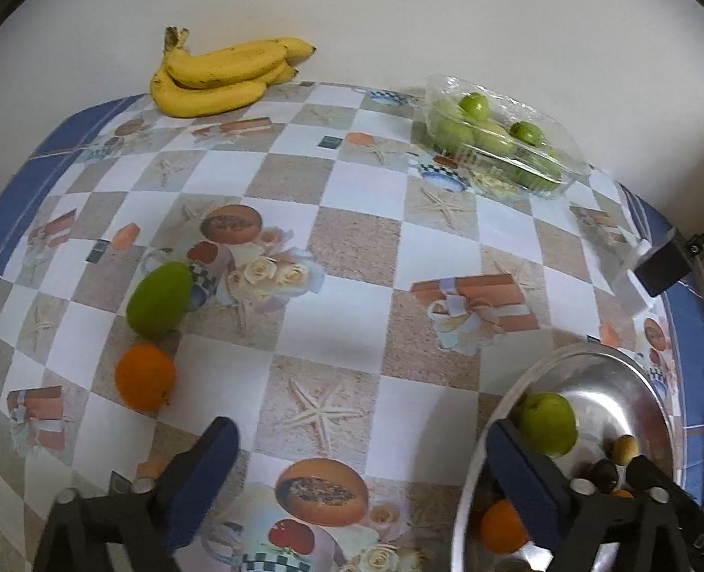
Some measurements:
Of the two, the spot at column 235, row 218 and the spot at column 567, row 396, the one nearest the camera is the spot at column 567, row 396.
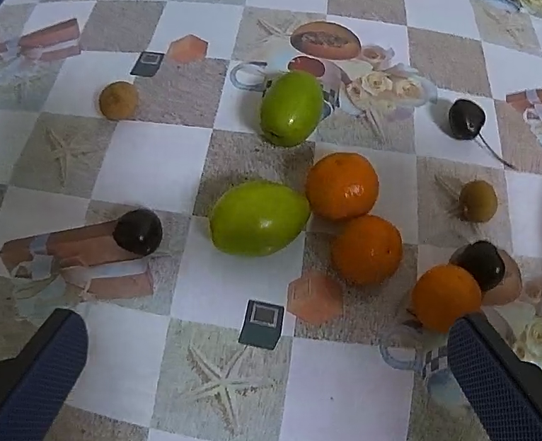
Of the two, the spot at column 421, row 303 and the spot at column 251, row 72, the one nearest the camera is the spot at column 421, row 303.
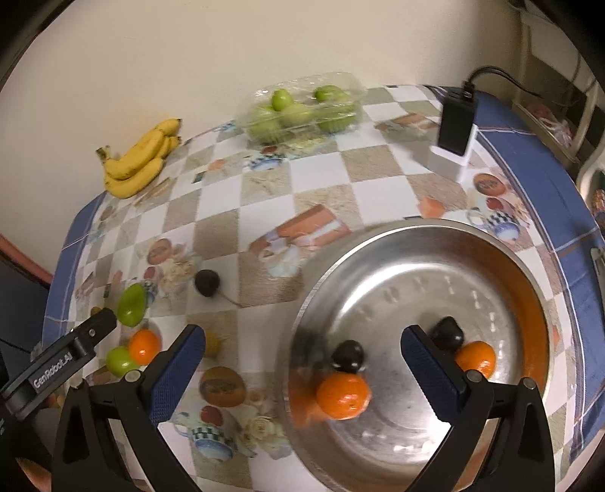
Of the two, the spot at column 208, row 245 and the spot at column 446, row 383, the one nearest the camera is the spot at column 446, row 383.
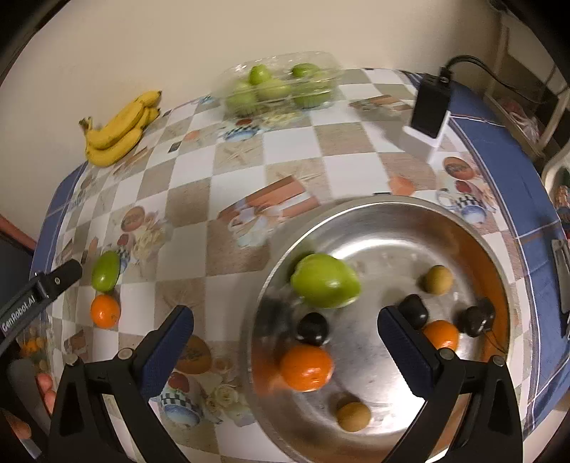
Of the two, the spot at column 356, row 97 and the spot at column 306, row 186, the one nearest the camera is the spot at column 306, row 186.
